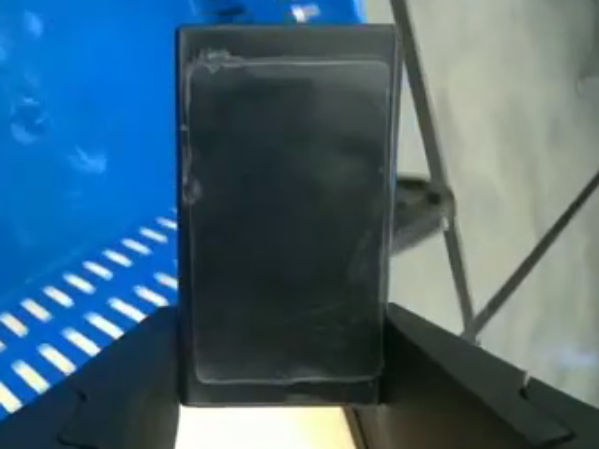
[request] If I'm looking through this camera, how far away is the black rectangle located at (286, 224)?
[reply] Seen from the camera, the black rectangle located at (286, 224) lies at a depth of 94 millimeters.
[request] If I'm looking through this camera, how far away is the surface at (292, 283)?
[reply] Seen from the camera, the surface at (292, 283) lies at a depth of 95 millimeters.
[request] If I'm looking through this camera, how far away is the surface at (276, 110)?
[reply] Seen from the camera, the surface at (276, 110) lies at a depth of 90 millimeters.
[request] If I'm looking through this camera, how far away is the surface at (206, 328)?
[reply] Seen from the camera, the surface at (206, 328) lies at a depth of 95 millimeters.
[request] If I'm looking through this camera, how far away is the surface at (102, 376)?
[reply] Seen from the camera, the surface at (102, 376) lies at a depth of 73 millimeters.
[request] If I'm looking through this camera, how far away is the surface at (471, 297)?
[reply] Seen from the camera, the surface at (471, 297) lies at a depth of 2143 millimeters.
